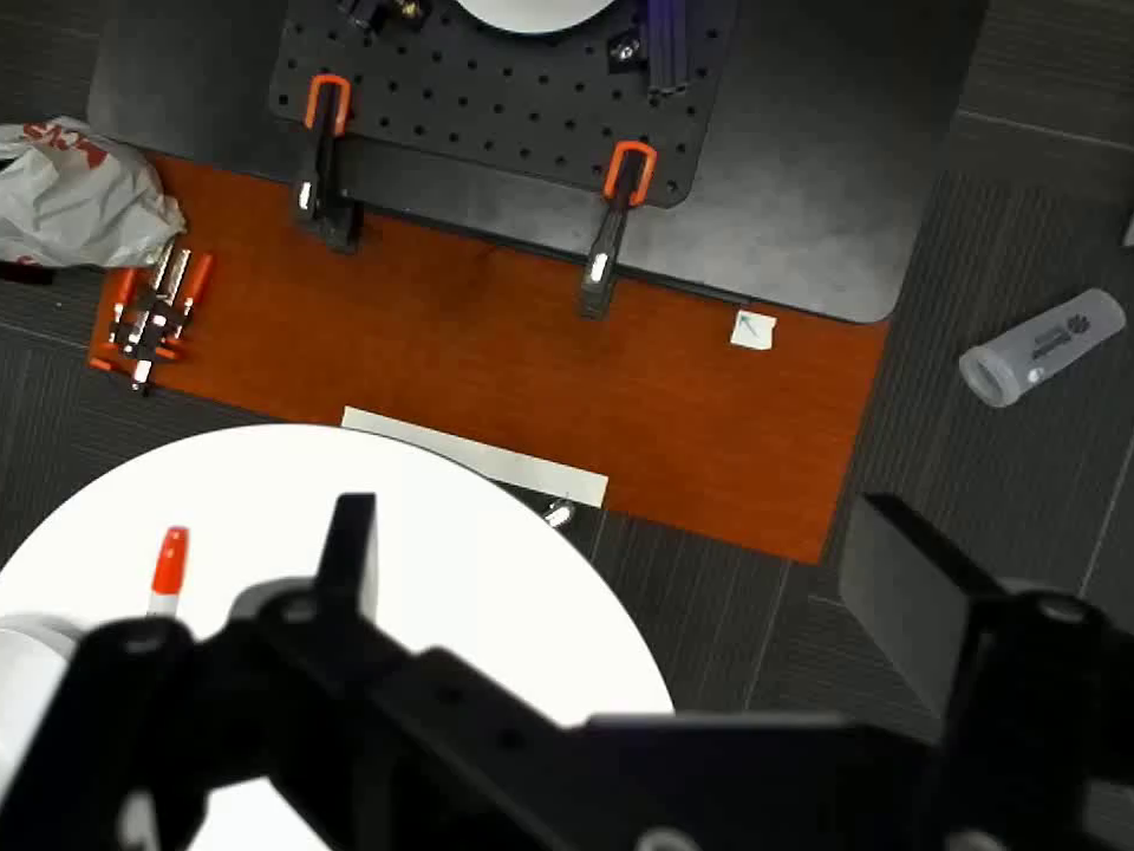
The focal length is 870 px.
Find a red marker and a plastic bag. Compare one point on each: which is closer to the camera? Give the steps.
Red marker: pixel (174, 545), depth ≈ 67.5 cm
Plastic bag: pixel (32, 193), depth ≈ 141.2 cm
Comparison: 67.5 < 141.2
Closer: red marker
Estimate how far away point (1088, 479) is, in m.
1.461
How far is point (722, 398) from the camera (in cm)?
152.1
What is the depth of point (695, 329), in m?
1.521
